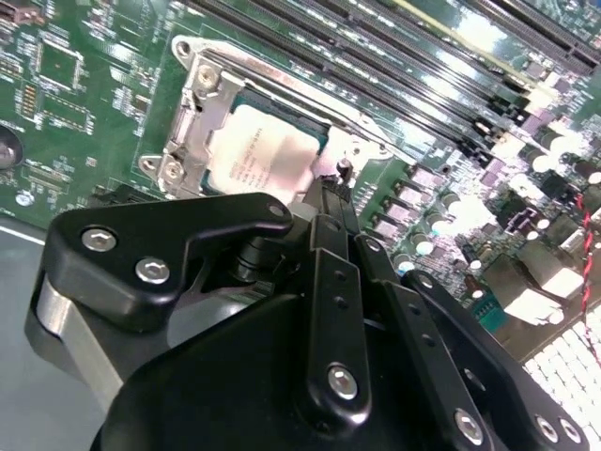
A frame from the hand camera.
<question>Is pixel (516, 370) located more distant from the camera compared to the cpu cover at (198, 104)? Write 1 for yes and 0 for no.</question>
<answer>0</answer>
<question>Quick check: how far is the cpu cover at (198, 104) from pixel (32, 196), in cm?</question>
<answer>10.4 cm.</answer>
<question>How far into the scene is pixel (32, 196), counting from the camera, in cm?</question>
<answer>18.6 cm.</answer>
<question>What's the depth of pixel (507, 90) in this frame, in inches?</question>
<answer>6.0 in.</answer>
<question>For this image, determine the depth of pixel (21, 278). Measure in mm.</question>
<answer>173 mm.</answer>
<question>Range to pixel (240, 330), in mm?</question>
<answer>74 mm.</answer>
